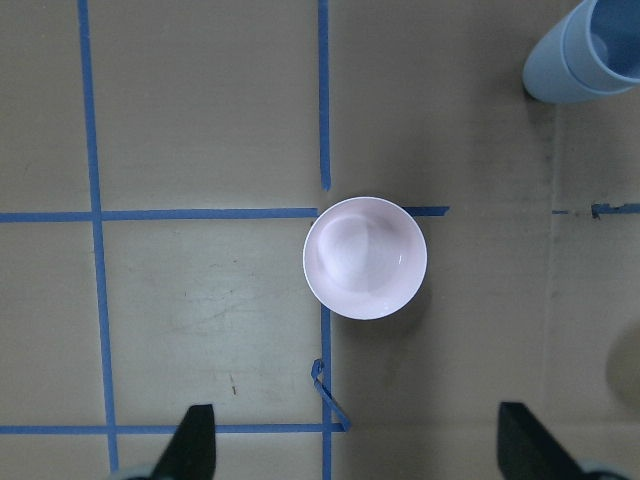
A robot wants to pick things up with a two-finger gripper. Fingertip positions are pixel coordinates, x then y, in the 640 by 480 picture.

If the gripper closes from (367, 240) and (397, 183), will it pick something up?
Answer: Yes

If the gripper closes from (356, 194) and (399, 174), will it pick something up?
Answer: No

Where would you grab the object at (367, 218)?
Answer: [[382, 243], [423, 222]]

